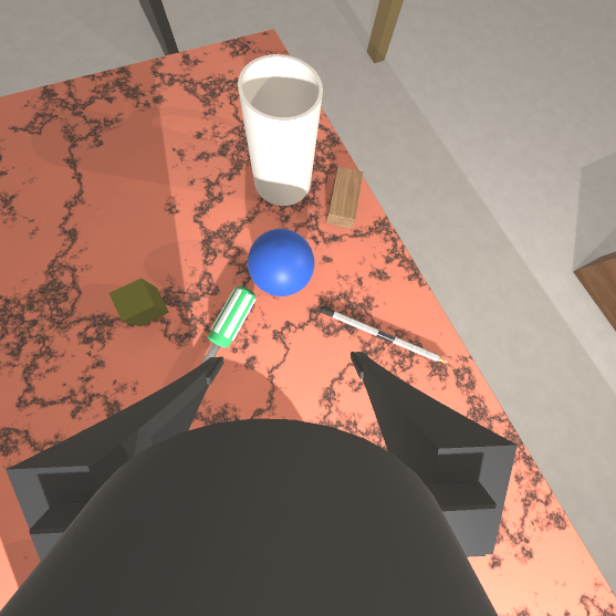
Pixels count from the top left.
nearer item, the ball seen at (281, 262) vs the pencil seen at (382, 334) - the ball
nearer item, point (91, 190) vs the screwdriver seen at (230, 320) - the screwdriver seen at (230, 320)
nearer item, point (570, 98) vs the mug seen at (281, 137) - the mug seen at (281, 137)
